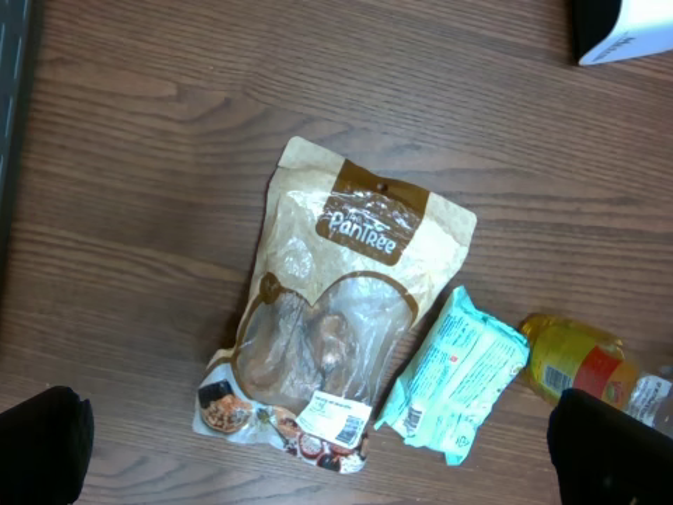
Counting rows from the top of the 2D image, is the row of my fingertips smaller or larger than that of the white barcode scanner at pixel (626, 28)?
larger
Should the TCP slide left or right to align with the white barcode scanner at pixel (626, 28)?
right
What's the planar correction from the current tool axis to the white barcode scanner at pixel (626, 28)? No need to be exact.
8 inches right and 3 inches up
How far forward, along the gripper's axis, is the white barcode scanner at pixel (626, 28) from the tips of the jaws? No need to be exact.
10 inches
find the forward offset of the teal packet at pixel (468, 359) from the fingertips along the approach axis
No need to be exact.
8 inches
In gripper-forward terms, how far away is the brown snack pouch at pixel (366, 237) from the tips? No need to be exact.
9 inches
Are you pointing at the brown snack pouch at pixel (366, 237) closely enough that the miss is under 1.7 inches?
nope
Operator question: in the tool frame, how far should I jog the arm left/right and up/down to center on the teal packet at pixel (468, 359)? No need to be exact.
5 inches right and 6 inches down
